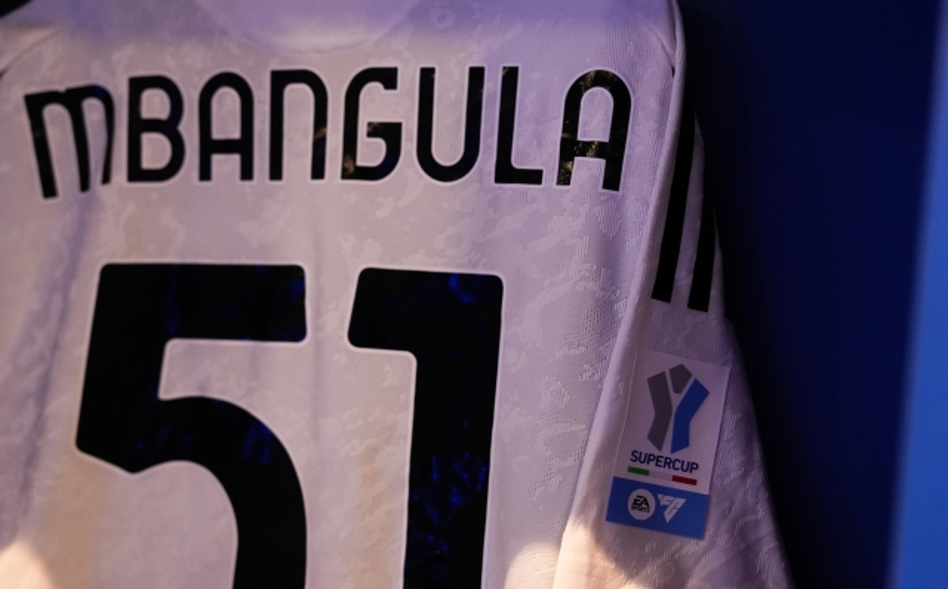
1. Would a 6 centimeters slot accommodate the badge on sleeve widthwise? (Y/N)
Y
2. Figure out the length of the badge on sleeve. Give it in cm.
8.4 centimeters
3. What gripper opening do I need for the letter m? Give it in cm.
4.2 centimeters
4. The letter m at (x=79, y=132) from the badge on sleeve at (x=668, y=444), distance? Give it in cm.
33.5 centimeters
